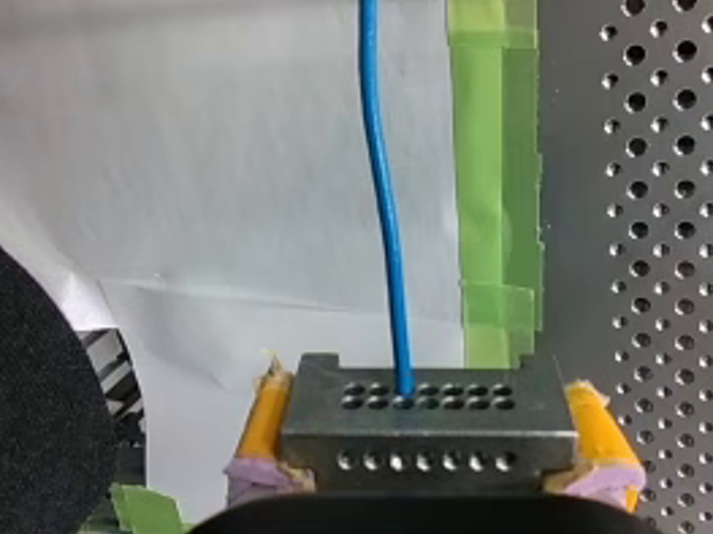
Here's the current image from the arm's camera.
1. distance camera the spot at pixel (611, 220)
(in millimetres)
374 mm
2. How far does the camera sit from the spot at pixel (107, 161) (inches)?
19.7 in
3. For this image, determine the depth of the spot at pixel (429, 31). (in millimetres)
369 mm
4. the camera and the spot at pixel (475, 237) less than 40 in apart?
Yes
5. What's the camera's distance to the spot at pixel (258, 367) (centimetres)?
52.9 cm
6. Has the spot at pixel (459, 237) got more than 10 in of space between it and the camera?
Yes
